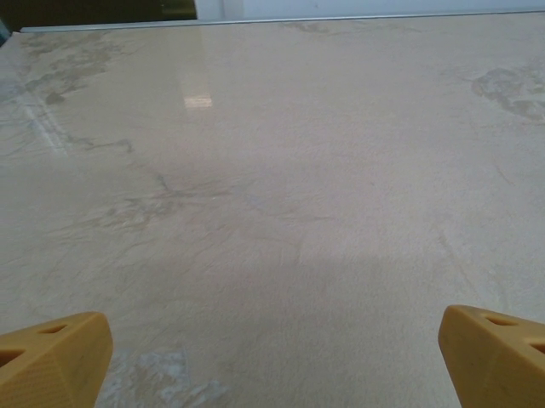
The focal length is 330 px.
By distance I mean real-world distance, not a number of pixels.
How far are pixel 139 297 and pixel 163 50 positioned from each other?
0.263 metres

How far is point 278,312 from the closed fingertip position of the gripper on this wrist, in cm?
7.3

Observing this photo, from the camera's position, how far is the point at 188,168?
0.228 m

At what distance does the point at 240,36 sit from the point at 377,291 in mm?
297

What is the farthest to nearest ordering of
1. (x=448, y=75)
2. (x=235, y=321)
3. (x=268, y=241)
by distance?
(x=448, y=75) > (x=268, y=241) > (x=235, y=321)

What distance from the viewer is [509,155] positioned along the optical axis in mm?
229

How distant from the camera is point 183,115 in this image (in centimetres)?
26.6

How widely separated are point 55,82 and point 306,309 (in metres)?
0.302

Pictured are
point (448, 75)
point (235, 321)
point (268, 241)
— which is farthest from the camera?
point (448, 75)

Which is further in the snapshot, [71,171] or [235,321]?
[71,171]

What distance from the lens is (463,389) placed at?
3.32 inches

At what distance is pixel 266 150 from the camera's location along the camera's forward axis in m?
0.237

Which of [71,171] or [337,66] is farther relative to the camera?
[337,66]

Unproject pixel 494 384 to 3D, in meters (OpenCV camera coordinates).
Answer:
(0.050, 0.041, 0.073)

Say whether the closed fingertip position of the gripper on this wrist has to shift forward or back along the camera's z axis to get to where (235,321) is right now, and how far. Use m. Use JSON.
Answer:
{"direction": "forward", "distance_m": 0.068}

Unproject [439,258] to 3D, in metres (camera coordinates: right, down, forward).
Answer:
(0.093, 0.031, 0.180)

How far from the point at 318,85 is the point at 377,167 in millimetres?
105

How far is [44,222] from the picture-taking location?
0.202m

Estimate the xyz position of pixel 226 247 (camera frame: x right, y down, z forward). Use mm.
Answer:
(-24, 26, 188)

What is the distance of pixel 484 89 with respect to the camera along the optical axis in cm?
27.9

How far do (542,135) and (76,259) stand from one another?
32.4 centimetres

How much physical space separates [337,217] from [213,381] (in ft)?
0.361

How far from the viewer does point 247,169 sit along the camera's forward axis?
0.226m

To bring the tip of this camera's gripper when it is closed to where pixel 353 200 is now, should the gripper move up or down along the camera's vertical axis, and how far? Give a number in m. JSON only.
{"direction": "up", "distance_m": 0.035}

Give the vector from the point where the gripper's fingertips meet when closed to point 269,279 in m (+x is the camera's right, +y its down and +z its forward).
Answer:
(-0.001, 0.007, 0.081)

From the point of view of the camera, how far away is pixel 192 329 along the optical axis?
6.28 inches
